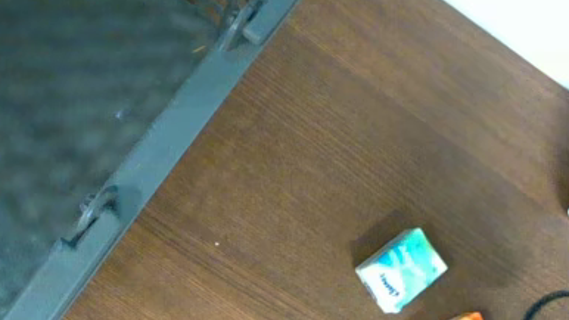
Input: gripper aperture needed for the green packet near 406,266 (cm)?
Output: 7.7 centimetres.
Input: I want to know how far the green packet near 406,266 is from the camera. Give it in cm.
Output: 46.1 centimetres.
